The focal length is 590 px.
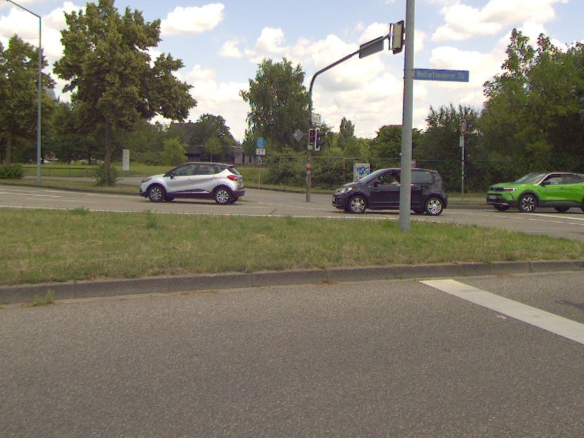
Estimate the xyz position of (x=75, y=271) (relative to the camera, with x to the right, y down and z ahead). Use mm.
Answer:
(-2259, 528, 6013)

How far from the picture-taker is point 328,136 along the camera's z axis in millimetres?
60594

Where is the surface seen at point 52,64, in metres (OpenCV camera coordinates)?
(-13.28, -8.20, 31.12)

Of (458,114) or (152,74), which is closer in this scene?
(458,114)

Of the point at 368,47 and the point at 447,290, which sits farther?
the point at 368,47

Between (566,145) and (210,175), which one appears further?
(566,145)

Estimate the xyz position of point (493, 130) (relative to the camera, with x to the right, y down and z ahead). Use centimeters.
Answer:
(1148, -494, 3497)

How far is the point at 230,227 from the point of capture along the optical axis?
9.65m

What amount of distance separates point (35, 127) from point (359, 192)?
22.9 metres

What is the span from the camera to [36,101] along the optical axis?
108 feet

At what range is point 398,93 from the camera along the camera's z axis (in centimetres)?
1083

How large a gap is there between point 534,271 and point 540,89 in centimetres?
2488

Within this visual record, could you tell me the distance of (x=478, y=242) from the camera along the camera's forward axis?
29.3 feet

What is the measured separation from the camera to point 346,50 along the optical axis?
21779 millimetres

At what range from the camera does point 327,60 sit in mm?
23399

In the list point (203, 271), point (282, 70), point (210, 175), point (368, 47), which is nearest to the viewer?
point (203, 271)

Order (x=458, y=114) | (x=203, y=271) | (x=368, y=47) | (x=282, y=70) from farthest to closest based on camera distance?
(x=282, y=70), (x=458, y=114), (x=368, y=47), (x=203, y=271)

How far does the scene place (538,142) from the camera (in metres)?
30.7

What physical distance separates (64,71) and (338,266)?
96.1 feet

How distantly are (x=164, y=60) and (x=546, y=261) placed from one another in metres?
26.4

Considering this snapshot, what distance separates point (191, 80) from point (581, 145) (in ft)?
72.1

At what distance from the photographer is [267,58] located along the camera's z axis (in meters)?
57.4

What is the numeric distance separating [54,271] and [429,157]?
29.5 meters
